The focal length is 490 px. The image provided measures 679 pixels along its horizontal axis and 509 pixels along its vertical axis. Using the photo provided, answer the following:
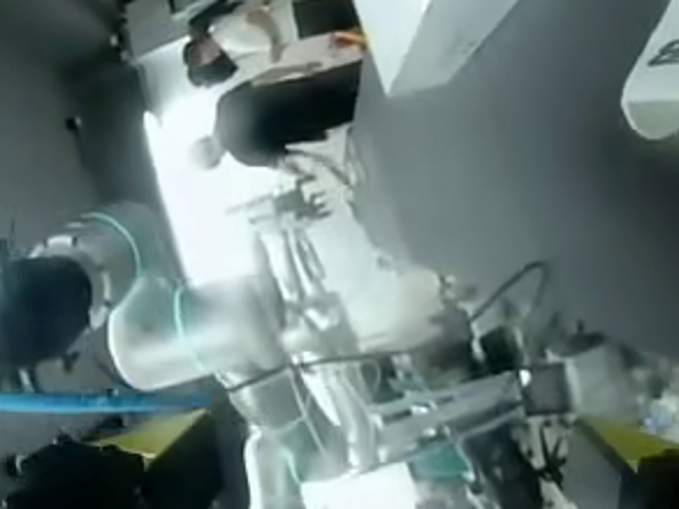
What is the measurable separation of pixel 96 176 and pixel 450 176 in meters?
4.351

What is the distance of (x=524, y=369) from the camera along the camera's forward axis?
77.09 inches

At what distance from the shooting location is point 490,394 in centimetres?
210.1

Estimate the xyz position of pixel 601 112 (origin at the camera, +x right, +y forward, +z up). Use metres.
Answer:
(0.220, 0.361, 0.122)

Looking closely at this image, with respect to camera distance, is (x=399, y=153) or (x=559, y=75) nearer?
(x=559, y=75)

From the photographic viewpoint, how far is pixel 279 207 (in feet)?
5.791

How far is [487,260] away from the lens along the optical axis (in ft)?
2.860

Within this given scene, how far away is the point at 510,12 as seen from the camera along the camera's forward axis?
44.4 centimetres

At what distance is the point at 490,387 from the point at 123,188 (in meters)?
3.898

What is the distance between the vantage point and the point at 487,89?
58.5cm

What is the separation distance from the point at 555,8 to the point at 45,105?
4.242 metres

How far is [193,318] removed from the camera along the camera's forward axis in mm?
498

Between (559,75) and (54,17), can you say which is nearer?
(559,75)

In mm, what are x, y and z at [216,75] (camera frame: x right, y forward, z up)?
(-1225, 4433, 1720)

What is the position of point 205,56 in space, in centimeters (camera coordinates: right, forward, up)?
(-134.9, 437.9, 190.3)

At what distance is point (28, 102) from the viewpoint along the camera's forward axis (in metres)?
3.203

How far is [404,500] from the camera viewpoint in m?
4.099

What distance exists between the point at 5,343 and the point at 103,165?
15.492 feet

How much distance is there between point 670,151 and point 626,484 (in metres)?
0.306

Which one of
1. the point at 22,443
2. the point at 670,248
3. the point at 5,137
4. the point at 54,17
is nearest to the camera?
the point at 670,248

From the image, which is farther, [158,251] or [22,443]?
[22,443]

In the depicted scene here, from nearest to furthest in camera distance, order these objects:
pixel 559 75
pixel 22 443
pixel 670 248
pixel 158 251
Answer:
pixel 670 248, pixel 559 75, pixel 158 251, pixel 22 443

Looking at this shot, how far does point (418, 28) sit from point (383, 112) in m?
0.917
